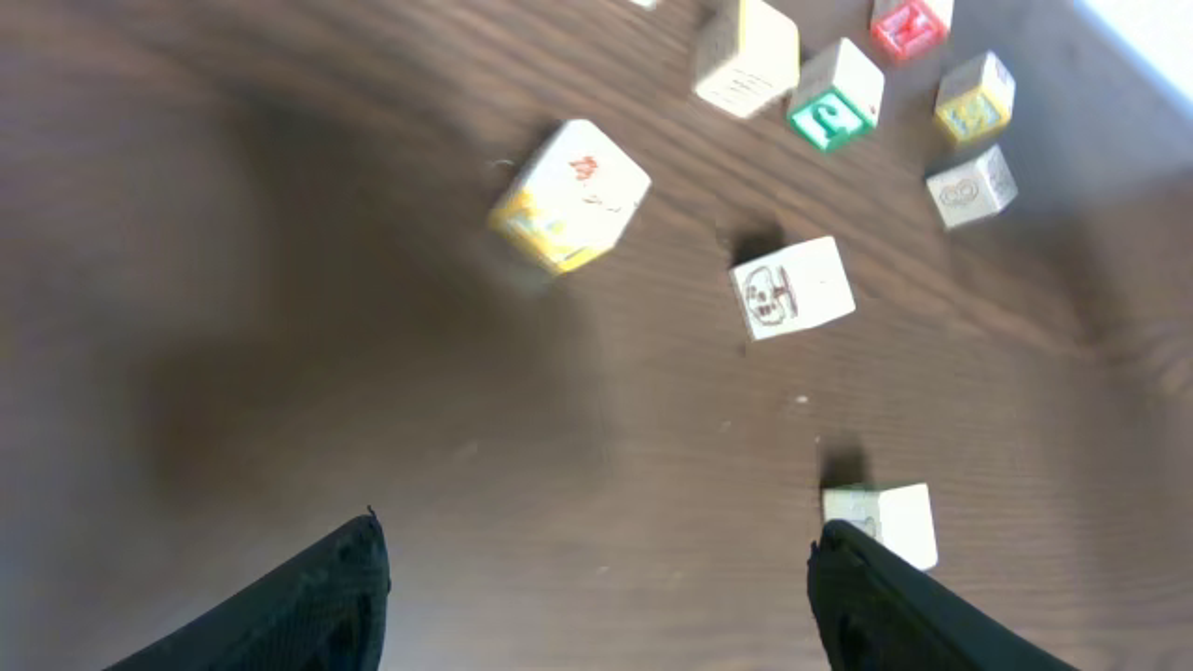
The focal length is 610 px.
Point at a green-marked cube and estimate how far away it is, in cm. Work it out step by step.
Pixel: (839, 94)
Edges: (802, 134), (872, 64)
Size in the image = sqrt((872 - 802)^2 + (134 - 64)^2) = 99 px
Real size: about 4.4 cm
Depth = focal length * real size / size in the image = 610 * 4.4 / 99 = 27.1 cm
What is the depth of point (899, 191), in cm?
33.2
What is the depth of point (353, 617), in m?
0.085
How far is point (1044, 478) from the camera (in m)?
0.356
